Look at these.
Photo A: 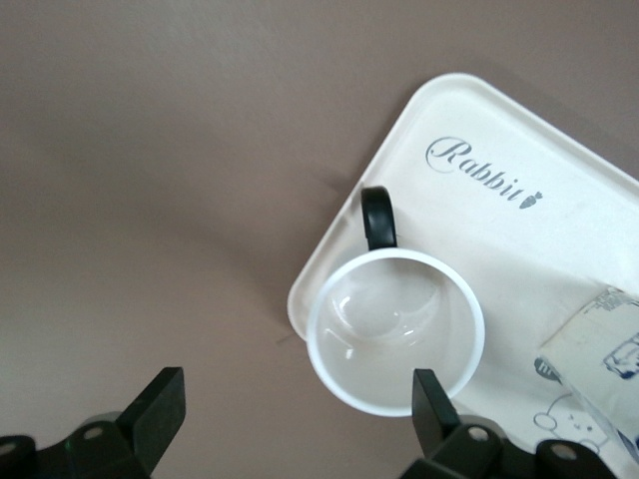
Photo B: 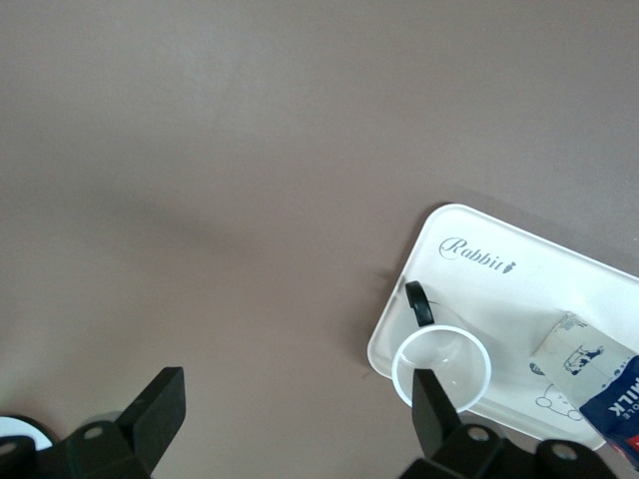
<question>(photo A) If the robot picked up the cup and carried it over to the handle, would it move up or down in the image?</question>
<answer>up</answer>
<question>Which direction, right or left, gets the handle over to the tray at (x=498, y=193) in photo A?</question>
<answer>right</answer>
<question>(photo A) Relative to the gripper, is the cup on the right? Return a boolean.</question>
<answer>True</answer>
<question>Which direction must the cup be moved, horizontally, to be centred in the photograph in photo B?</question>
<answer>left</answer>
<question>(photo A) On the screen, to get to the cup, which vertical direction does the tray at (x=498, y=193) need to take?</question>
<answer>down</answer>
